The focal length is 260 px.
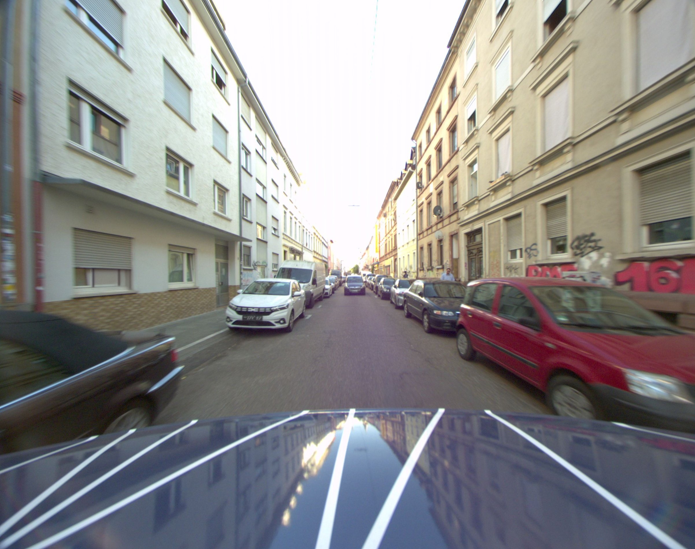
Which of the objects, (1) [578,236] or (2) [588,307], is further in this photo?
(1) [578,236]

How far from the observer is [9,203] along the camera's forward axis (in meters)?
4.50

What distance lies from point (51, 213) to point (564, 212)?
1239 centimetres

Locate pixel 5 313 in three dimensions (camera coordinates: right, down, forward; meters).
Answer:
(-5.41, 0.62, 4.28)

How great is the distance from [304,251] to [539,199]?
83.3 ft

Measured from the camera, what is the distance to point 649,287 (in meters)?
5.36

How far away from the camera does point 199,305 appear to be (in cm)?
984

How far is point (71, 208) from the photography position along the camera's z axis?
5.47 meters

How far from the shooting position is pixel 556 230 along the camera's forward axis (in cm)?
806

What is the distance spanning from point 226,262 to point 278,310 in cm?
709

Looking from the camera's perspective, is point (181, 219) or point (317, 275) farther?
point (317, 275)

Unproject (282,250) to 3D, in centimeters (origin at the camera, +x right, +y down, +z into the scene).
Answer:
(-525, -191, 2143)

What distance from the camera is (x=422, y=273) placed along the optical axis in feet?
76.4

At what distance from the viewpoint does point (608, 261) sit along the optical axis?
6.24 m

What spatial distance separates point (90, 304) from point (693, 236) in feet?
40.4

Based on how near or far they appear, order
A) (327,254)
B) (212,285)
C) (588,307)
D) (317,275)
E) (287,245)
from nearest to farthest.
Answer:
(588,307)
(212,285)
(317,275)
(287,245)
(327,254)

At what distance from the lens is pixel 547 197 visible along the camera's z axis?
26.9ft

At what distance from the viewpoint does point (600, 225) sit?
6.40 meters

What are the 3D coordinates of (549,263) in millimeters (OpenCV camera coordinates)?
(6234, -320, 7978)

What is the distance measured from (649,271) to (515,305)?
4.37 metres

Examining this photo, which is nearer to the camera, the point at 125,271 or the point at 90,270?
the point at 90,270

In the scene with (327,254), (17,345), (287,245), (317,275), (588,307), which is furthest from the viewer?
(327,254)

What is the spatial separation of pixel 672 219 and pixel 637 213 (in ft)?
1.91
